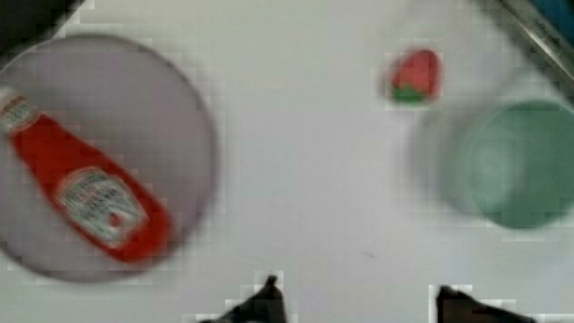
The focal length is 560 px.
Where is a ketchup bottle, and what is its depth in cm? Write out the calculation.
Position in the image: (95, 195)
Edges: (48, 199), (93, 149)
Apparent size = √((93 − 48)² + (199 − 149)²) = 67 px
True size ≈ 5.0 cm
Distance from the camera = focal length × true size ÷ apparent size = 560 × 5.0 ÷ 67 = 41.8 cm
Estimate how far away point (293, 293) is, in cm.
45.0
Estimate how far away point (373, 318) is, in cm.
45.4
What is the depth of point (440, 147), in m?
0.452
